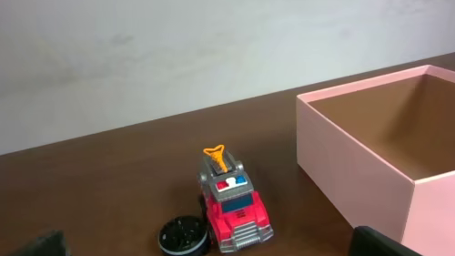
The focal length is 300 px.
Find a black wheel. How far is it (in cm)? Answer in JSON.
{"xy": [184, 235], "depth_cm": 30.6}
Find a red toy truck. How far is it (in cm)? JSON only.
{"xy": [232, 205], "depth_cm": 28.6}
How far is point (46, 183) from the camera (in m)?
0.47
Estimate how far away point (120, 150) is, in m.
0.53
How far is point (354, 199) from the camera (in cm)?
28.7
